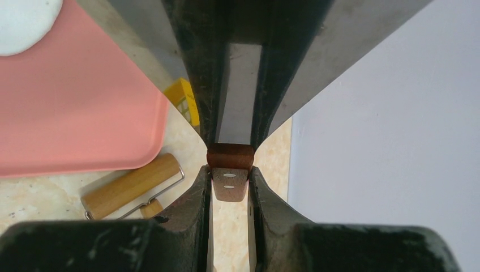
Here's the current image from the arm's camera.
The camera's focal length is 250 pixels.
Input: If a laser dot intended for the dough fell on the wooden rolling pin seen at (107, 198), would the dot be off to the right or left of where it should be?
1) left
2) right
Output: 2)
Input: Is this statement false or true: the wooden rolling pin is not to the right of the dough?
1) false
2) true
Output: 1)
